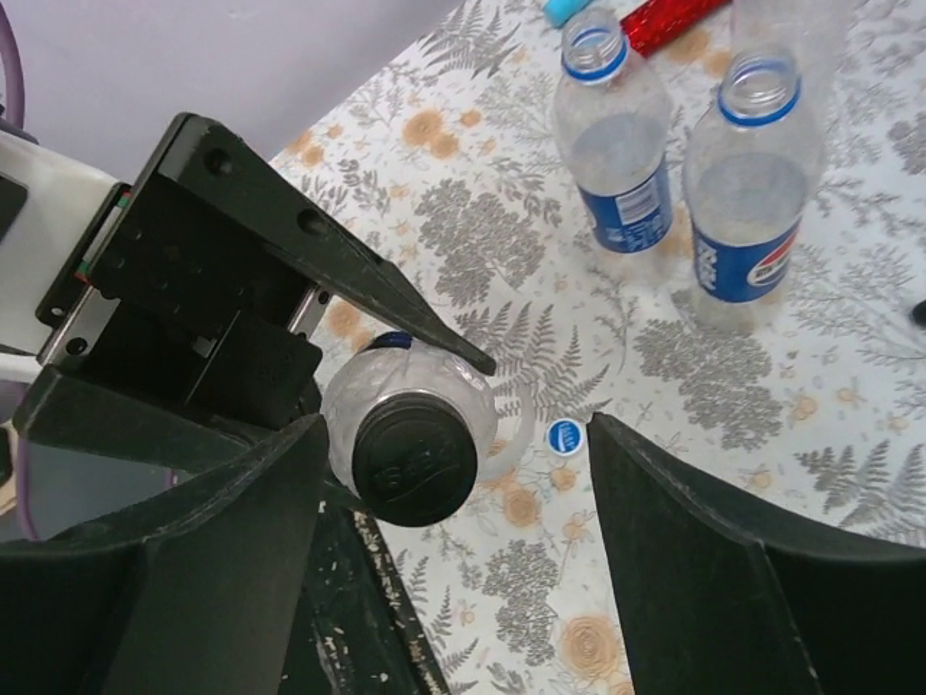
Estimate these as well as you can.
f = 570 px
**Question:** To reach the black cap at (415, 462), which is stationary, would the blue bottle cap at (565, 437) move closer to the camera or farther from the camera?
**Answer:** closer

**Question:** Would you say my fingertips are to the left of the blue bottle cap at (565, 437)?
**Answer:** yes

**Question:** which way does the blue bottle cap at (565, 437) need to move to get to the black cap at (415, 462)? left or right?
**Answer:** left

